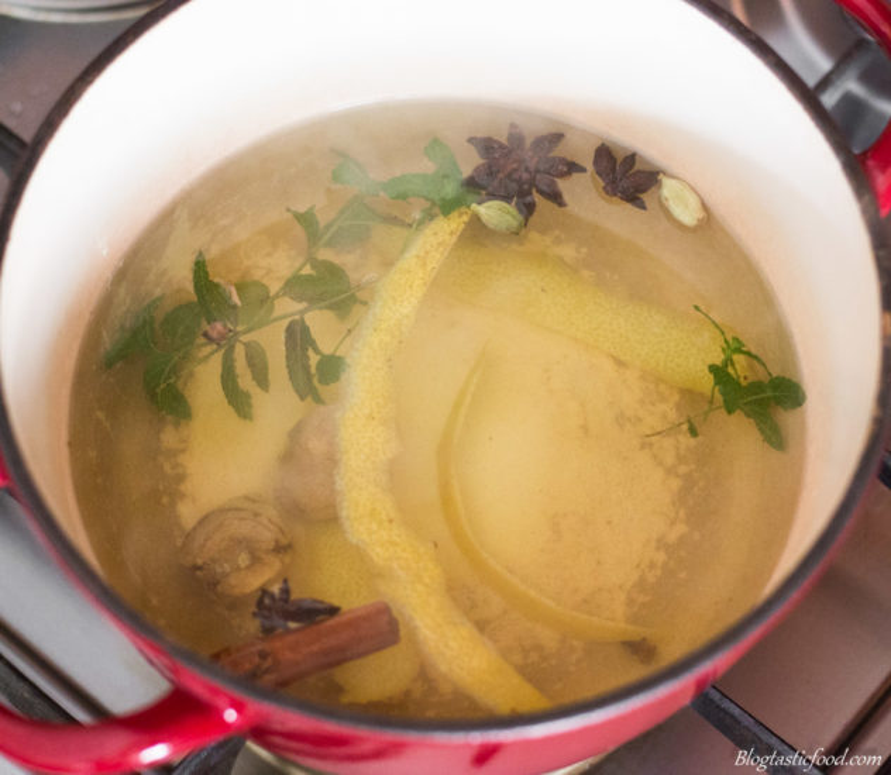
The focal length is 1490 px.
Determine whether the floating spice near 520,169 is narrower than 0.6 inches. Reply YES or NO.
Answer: NO.
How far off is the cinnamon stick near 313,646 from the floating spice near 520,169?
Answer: 6.3 inches.
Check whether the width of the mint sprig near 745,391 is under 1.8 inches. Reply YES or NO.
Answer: YES.
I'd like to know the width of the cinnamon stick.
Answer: 0.5 inches.
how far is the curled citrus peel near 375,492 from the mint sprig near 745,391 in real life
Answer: 4.1 inches.
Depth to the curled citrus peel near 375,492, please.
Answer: 15.4 inches.
